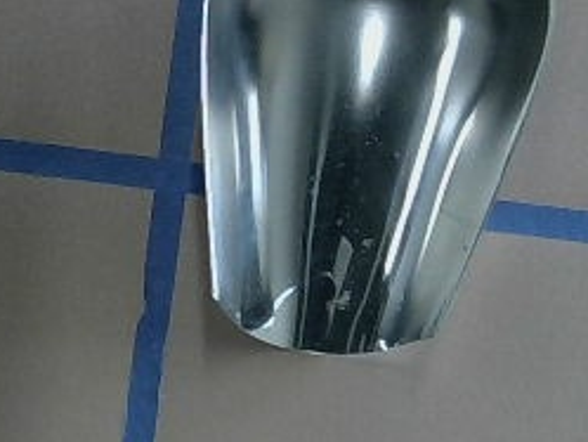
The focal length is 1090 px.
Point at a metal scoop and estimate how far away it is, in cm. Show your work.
Position in the image: (371, 124)
Edge pixels: (201, 43), (546, 43)
Apparent span = 546 − 201 = 345 px
Real span ≈ 9.6 cm
Distance from the camera = focal length × real span / apparent span = 1090 × 9.6 / 345 = 30.3 cm
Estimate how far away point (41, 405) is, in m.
0.34
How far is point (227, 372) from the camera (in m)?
0.34
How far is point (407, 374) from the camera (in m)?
0.34
